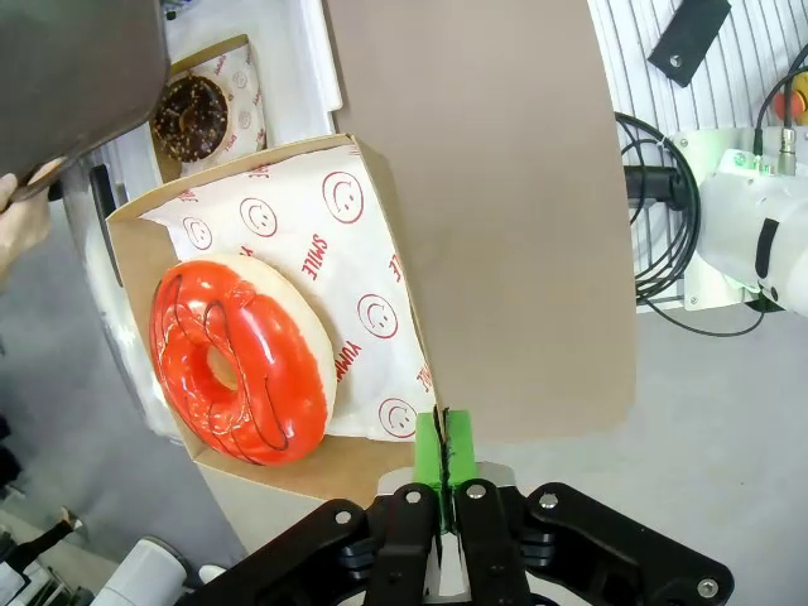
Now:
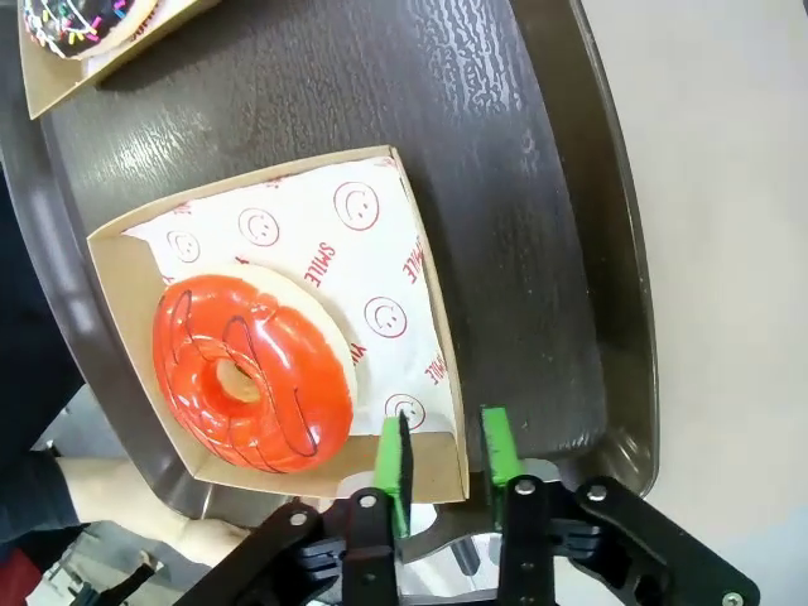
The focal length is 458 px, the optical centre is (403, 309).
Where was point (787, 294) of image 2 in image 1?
[531, 120]
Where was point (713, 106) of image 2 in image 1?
out of view
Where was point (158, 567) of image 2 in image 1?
[76, 525]
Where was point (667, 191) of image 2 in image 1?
[383, 24]
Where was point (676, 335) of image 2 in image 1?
[403, 155]
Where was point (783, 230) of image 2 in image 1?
[515, 54]
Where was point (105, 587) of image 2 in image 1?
[23, 540]
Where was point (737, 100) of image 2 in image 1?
out of view
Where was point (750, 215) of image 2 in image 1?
[472, 40]
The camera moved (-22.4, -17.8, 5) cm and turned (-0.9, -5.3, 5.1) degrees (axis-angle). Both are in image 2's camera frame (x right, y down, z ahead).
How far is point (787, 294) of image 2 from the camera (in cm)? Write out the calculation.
Match in image 1: (531, 120)
Lens distortion: too large to triangulate
Estimated depth ≈ 32.1 cm
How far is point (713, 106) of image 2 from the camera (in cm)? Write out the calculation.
Match in image 1: out of view, so can't triangulate
Estimated depth ≈ 28.2 cm
